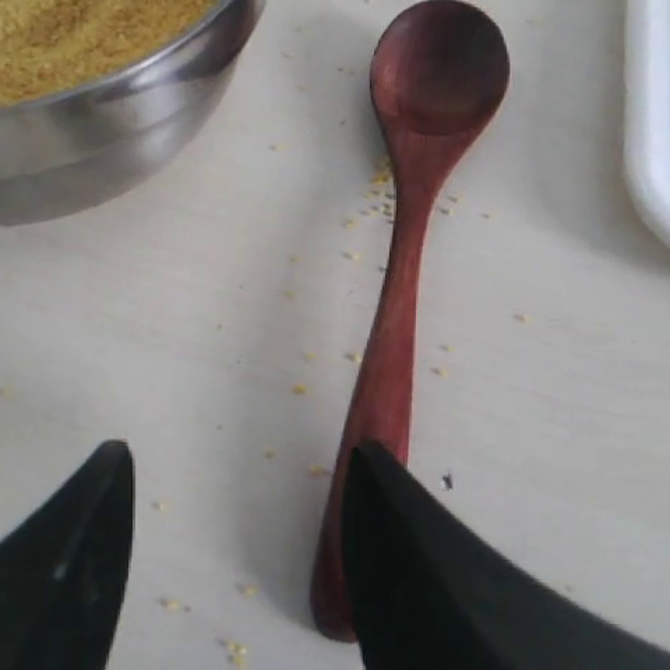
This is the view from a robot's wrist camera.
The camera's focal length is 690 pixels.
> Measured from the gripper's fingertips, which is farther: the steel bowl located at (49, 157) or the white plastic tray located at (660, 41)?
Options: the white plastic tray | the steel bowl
the white plastic tray
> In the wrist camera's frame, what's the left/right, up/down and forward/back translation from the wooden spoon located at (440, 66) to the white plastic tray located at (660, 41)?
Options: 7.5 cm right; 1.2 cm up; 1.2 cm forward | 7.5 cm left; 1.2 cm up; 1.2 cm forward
7.5 cm right; 1.2 cm up; 1.2 cm forward
